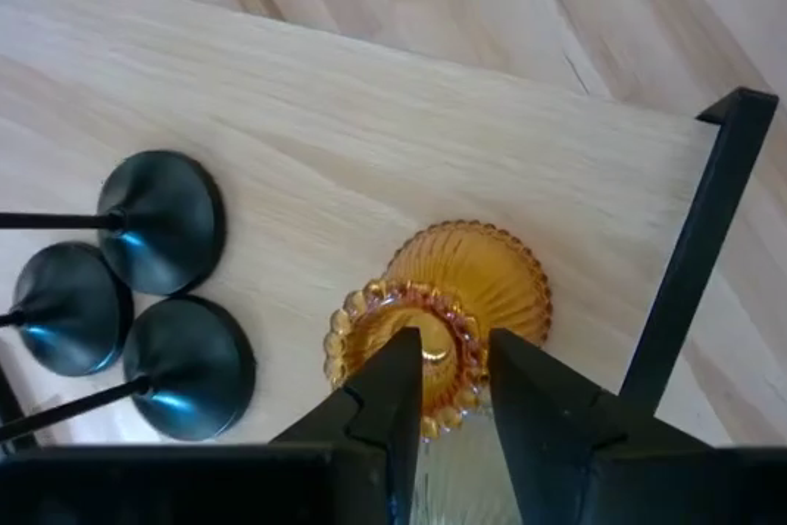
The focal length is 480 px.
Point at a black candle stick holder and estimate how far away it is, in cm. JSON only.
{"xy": [71, 313], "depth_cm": 22.1}
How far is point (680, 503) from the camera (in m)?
0.042
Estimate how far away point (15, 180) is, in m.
0.243
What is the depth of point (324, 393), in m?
0.207
